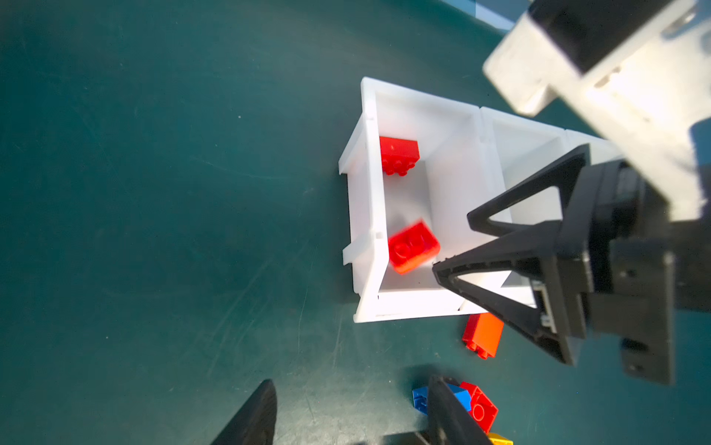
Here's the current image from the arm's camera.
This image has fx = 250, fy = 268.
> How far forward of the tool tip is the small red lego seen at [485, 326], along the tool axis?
Estimated 130 millimeters.
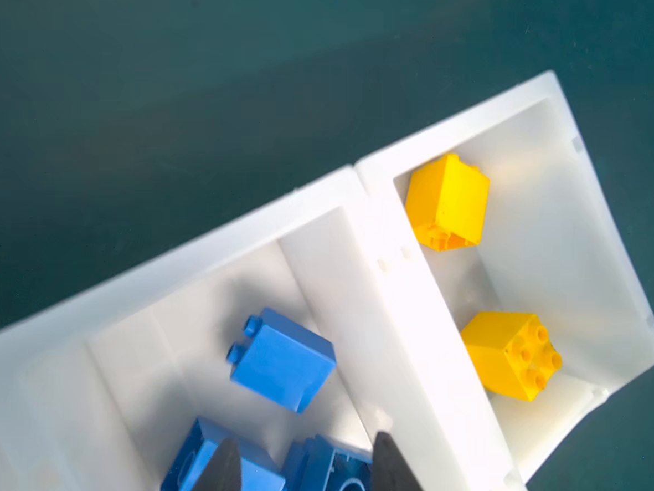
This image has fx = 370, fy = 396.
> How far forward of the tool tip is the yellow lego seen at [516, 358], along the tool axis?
Estimated 83 millimeters.
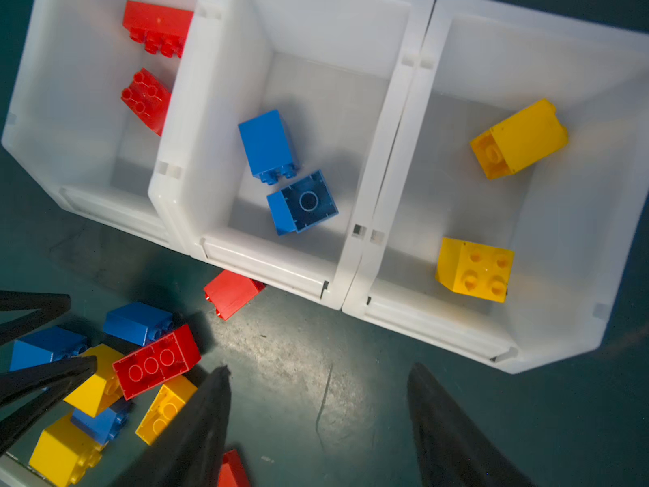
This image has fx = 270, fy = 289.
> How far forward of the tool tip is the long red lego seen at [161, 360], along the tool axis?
Estimated 96 millimeters.
